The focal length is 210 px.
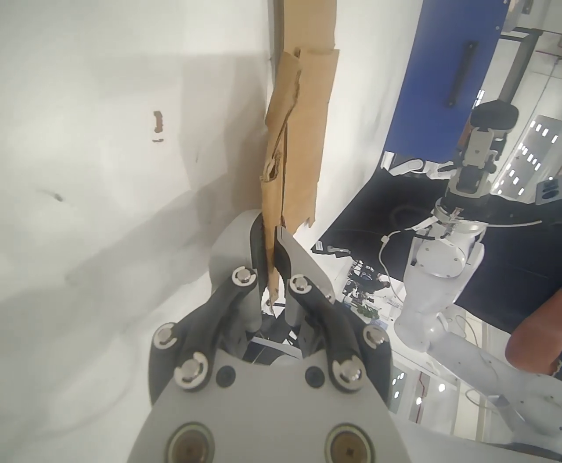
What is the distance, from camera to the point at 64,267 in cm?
7.2

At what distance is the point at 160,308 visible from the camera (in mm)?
117

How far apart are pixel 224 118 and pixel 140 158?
0.155 ft

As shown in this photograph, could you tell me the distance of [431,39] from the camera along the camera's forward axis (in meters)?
0.43

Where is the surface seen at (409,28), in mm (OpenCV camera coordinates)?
(228, -338, 316)

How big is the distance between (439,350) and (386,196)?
1.713ft

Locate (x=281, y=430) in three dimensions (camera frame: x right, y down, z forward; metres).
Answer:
(0.002, 0.048, 0.048)

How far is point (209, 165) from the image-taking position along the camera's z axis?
10.9 cm

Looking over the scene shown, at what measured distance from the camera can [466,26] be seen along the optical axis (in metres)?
0.38

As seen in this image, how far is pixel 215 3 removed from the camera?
79 mm

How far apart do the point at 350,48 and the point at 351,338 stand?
0.784ft

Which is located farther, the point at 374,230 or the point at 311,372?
the point at 374,230

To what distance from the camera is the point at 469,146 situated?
235 mm

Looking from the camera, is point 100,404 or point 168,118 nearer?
point 168,118

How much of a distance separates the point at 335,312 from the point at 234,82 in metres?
0.12

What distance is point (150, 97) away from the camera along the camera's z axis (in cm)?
7.5

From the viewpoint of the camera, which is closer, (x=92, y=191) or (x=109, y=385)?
(x=92, y=191)

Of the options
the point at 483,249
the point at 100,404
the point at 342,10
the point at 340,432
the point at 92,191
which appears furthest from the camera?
the point at 483,249

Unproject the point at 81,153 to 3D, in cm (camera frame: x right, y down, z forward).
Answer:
(-6.3, -2.5, 6.5)

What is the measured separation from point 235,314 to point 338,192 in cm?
28.7

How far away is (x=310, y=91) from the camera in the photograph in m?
0.14

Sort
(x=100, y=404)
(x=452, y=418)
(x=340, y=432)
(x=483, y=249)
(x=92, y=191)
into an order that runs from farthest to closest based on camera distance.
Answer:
(x=452, y=418) → (x=483, y=249) → (x=100, y=404) → (x=92, y=191) → (x=340, y=432)

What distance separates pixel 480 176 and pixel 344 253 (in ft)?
1.98
